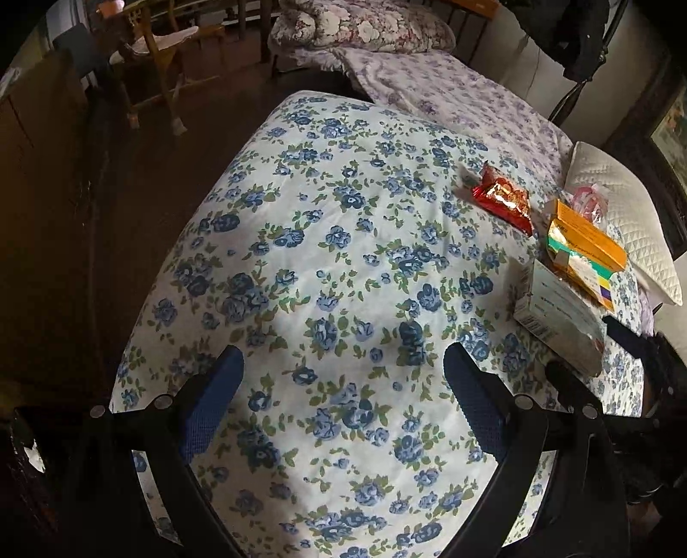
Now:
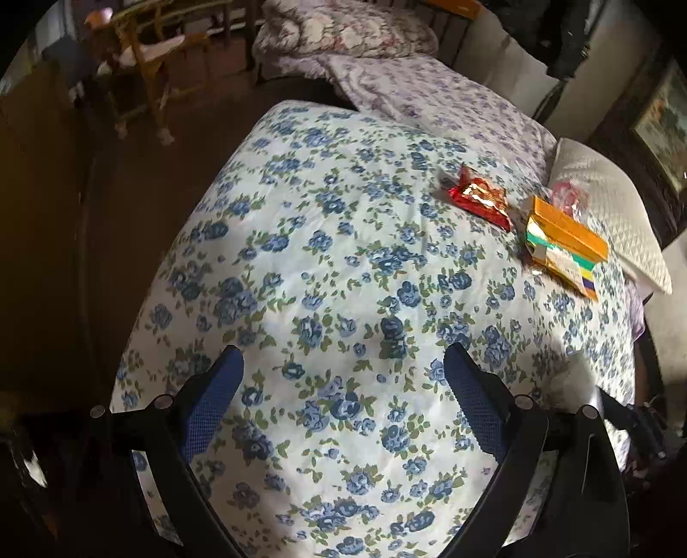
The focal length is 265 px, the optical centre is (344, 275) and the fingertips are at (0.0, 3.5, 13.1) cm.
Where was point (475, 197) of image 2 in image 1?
[498, 198]
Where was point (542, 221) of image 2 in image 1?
[563, 226]
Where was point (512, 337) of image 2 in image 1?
[530, 345]
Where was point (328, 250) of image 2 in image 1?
[345, 247]
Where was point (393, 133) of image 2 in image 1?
[414, 127]
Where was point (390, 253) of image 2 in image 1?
[411, 253]
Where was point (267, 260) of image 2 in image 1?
[280, 256]
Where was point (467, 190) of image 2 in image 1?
[491, 190]
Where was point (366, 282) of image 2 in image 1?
[386, 283]
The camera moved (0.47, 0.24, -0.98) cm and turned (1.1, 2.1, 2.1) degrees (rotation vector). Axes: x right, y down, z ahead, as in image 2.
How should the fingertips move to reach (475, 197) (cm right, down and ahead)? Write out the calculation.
Same point in image 1: (498, 198)
Lens distortion: too large to triangulate
Estimated depth ≈ 18.3 cm
Right of the camera ≈ 10.3 cm
Down from the camera ≈ -6.1 cm
Offset = (right, down, depth) - fingertips = (10.3, -6.1, 18.3) - (0.0, 3.5, 13.1) = (10.3, -9.6, 5.2) cm
Would closing now pinch that exact spot? no
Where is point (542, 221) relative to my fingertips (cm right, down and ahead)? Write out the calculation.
Same point in image 1: (563, 226)
Lens distortion: too large to triangulate
Estimated depth ≈ 18.1 cm
Right of the camera ≈ 17.3 cm
Down from the camera ≈ -4.7 cm
Offset = (right, down, depth) - fingertips = (17.3, -4.7, 18.1) - (0.0, 3.5, 13.1) = (17.3, -8.2, 5.0) cm
Would closing now pinch that exact spot? no
